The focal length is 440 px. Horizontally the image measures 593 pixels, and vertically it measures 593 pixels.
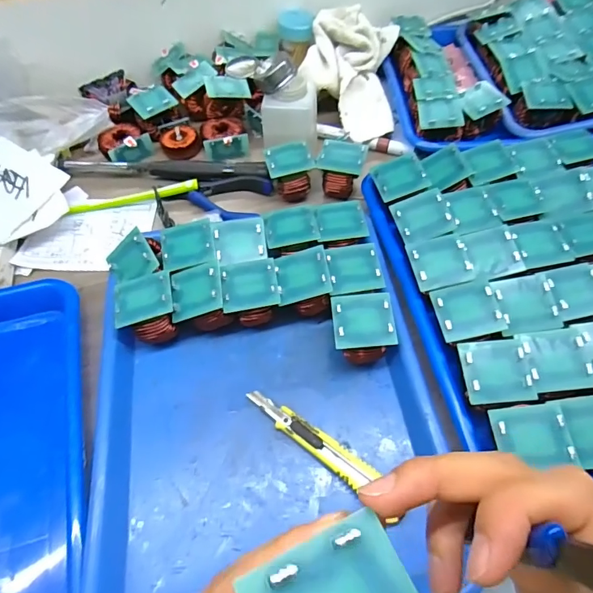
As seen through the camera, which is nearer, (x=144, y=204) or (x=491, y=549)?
(x=491, y=549)

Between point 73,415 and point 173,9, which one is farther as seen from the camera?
point 173,9

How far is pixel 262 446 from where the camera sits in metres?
0.332

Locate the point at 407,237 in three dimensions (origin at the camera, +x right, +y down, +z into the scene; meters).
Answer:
(0.099, -0.053, 0.391)

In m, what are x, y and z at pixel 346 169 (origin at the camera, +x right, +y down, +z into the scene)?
(0.051, -0.129, 0.443)

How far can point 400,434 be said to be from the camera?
335 mm

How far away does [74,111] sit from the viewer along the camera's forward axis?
490 mm

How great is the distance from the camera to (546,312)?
0.339 meters

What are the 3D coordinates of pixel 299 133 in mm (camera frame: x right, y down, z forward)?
(3, -170, 454)

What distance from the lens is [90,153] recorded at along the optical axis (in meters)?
0.535

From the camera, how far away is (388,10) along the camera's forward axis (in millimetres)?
591

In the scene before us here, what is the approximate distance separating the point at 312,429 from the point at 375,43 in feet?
1.541

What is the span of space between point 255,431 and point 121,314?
0.462ft

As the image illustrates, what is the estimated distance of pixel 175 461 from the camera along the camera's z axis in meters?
0.329

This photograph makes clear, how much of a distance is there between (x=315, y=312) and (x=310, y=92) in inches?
9.39

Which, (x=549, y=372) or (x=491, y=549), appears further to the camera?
(x=549, y=372)

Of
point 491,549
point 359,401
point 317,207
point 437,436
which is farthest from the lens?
point 317,207

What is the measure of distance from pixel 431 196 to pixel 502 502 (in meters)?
0.327

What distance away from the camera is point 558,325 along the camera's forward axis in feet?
1.094

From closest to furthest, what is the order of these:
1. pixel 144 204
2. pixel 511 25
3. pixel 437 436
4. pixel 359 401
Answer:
1. pixel 437 436
2. pixel 359 401
3. pixel 144 204
4. pixel 511 25

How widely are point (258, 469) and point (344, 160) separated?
301 millimetres

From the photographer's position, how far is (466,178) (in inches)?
16.63

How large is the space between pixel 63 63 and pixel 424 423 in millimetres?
566
